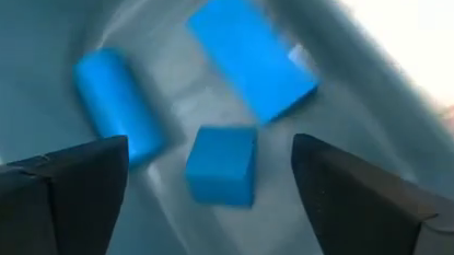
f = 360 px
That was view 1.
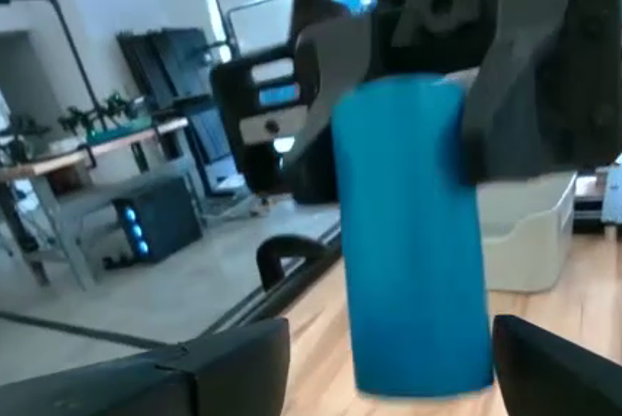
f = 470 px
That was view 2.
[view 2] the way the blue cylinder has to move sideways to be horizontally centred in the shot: left.
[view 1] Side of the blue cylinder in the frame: left.
